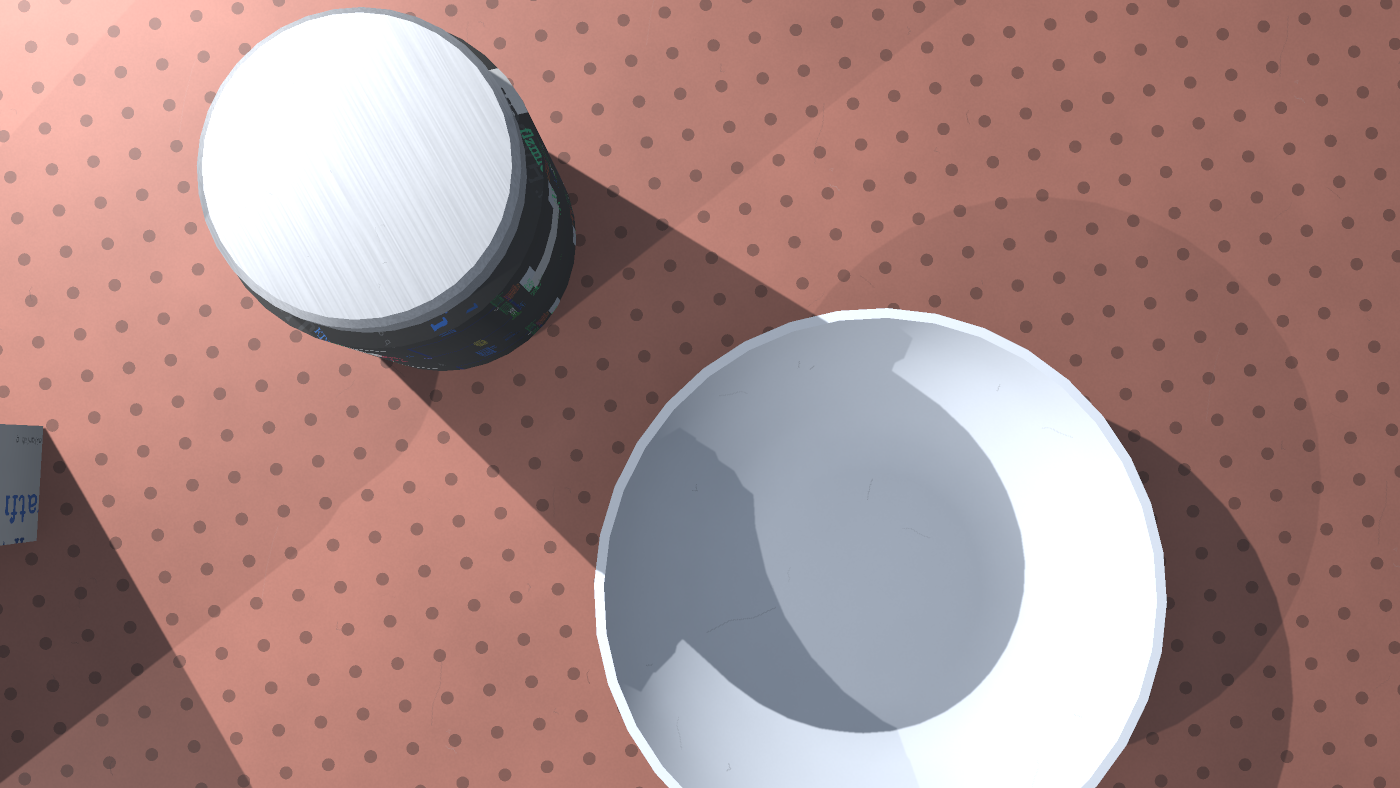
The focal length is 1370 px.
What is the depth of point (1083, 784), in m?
0.413
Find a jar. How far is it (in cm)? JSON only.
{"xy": [386, 191], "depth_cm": 33.4}
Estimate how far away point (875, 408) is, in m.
0.444
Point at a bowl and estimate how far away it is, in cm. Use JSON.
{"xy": [880, 567], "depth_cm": 44.6}
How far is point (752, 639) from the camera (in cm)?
44.5
